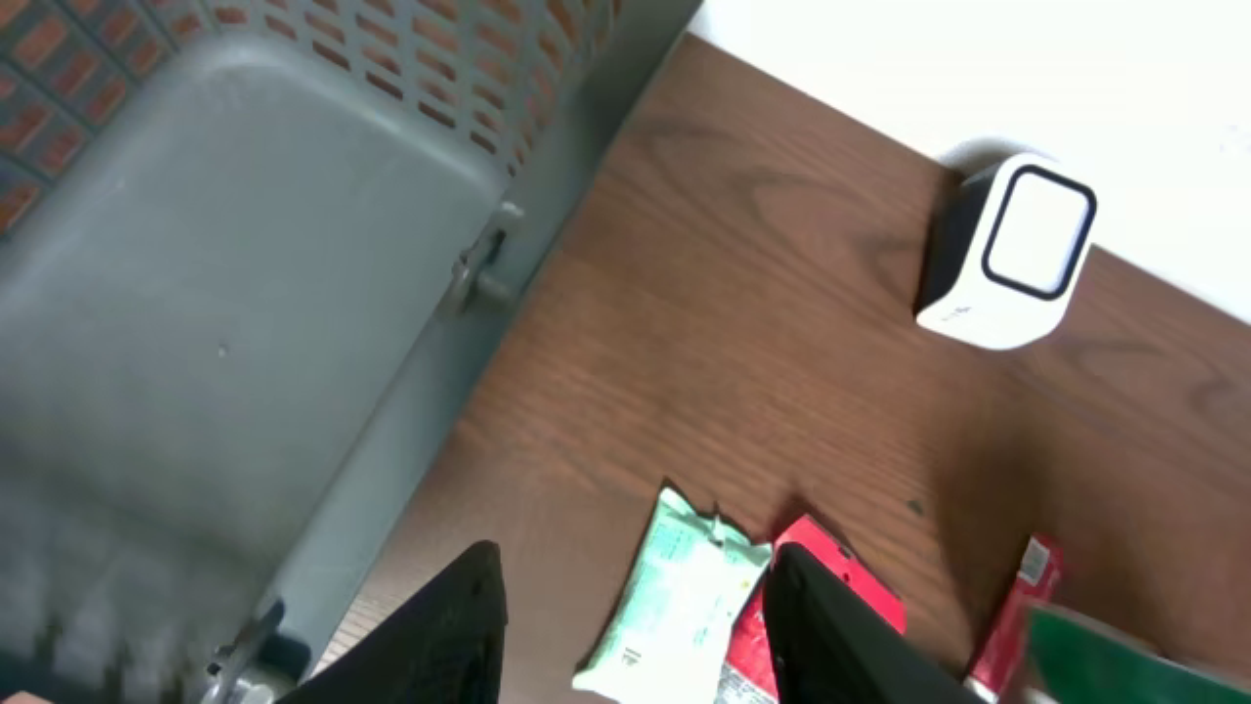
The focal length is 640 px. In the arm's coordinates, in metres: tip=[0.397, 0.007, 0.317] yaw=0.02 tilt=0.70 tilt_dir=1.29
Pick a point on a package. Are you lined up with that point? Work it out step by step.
Package: pixel (653, 665)
Spot straight below the gripper: (502, 508)
Offset right in the picture ≈ 0.091 m
Offset up in the picture ≈ -0.092 m
Picture right, in the arm's axes = (cos(yaw), sin(yaw)) = (cos(0.02), sin(0.02)) = (1.000, 0.020)
Picture up, in the arm's axes = (-sin(yaw), cos(yaw)) = (-0.020, 1.000)
Move = offset right × picture right + offset up × picture up = 0.091 × (1.000, 0.020) + (-0.092) × (-0.020, 1.000) = (0.093, -0.090) m
Goal = tip + move = (0.397, 0.007) + (0.093, -0.090) = (0.490, -0.083) m
Distance to move = √(0.093² + (-0.090)²) = 0.129 m
Lined up (within 0.02 m)? 0.129 ≥ 0.02, so no
